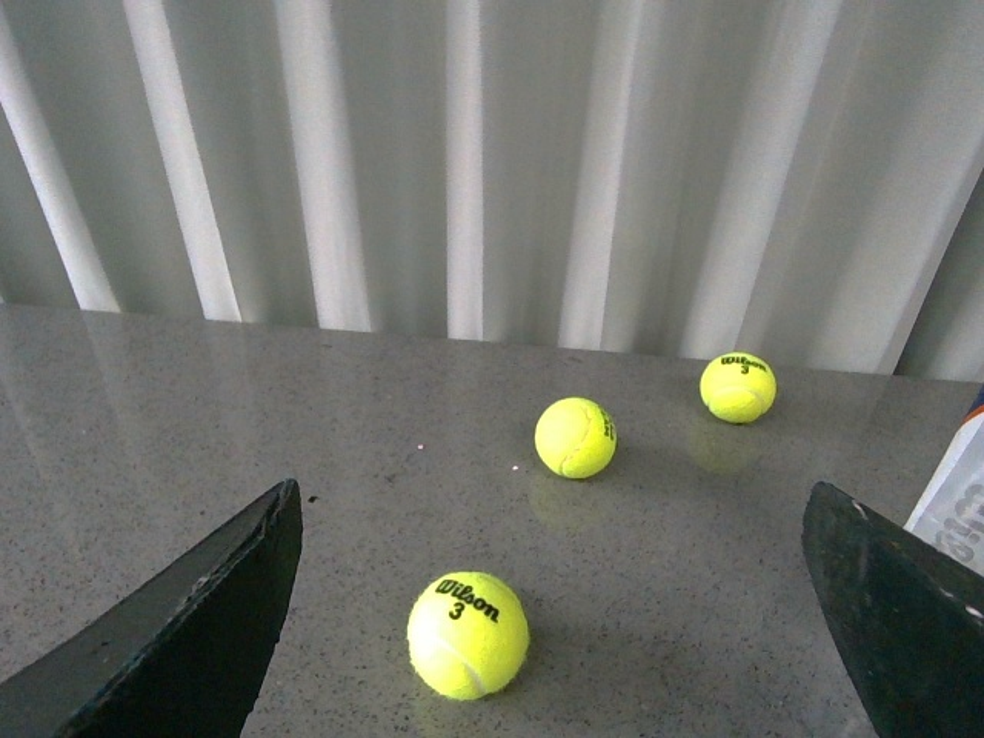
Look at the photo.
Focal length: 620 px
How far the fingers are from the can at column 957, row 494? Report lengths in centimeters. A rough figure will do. roughly 31 cm
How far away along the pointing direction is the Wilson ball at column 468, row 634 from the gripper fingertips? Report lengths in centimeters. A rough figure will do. roughly 13 cm
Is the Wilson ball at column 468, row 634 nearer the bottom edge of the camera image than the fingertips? yes
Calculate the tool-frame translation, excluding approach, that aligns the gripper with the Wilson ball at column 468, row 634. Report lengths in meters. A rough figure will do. left by 0.02 m, then down by 0.21 m
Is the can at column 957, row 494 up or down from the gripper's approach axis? down
